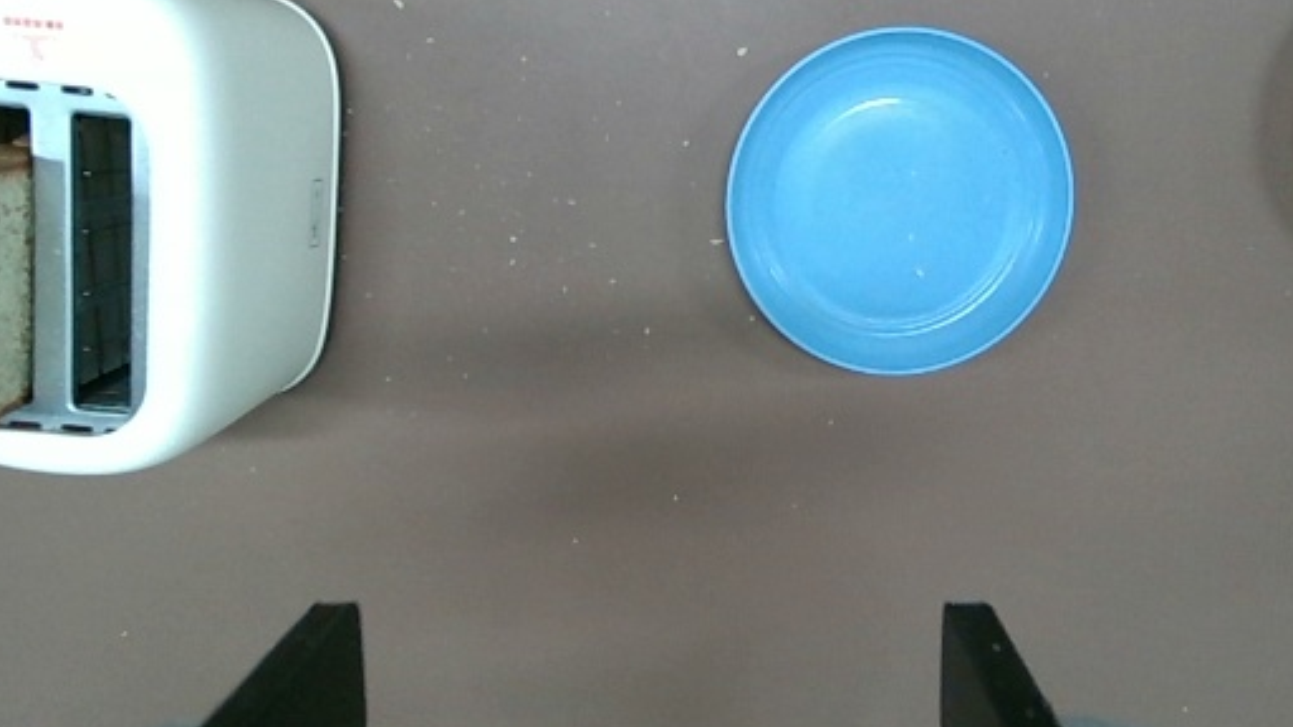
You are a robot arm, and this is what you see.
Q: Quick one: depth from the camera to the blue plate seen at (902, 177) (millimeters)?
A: Approximately 570 millimeters.
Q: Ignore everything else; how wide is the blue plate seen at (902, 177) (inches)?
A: roughly 7.8 inches
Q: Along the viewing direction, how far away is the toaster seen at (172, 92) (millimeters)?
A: About 403 millimeters from the camera.
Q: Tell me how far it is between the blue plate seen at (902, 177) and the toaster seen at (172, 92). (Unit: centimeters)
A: Roughly 37.4 centimeters.
